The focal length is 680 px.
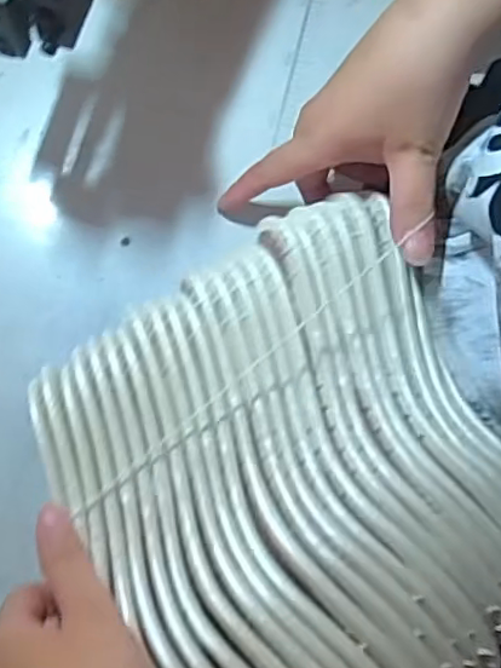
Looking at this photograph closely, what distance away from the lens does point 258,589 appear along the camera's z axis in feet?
1.091

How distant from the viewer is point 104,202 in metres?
0.423

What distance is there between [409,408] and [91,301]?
0.189 m

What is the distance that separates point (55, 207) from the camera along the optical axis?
1.374 feet

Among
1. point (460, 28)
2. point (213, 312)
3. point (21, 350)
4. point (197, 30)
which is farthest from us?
point (197, 30)

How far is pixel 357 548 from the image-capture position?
0.343 metres

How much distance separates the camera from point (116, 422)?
0.355m

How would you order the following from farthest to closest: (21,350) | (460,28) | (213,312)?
(21,350) → (213,312) → (460,28)

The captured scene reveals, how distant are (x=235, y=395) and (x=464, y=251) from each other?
136 mm

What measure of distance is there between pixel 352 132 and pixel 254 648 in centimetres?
24.6

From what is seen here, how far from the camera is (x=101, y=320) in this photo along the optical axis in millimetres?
415

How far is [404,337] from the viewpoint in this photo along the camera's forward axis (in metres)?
0.381

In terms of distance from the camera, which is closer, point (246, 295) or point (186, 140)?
point (246, 295)

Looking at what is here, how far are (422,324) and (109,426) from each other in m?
0.173

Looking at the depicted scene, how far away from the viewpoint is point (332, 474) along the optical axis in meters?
0.360

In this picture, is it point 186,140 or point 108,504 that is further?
point 186,140

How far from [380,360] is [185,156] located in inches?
6.98

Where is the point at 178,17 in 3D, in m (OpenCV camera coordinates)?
(-0.050, -0.225, 0.450)

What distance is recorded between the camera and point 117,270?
0.419 m

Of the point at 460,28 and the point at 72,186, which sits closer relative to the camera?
the point at 460,28

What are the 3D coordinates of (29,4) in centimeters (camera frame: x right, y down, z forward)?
(-9.8, -14.8, 27.2)

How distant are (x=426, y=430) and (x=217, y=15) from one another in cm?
30.3

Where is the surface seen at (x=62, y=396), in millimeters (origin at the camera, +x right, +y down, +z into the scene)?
(-101, 32, 357)
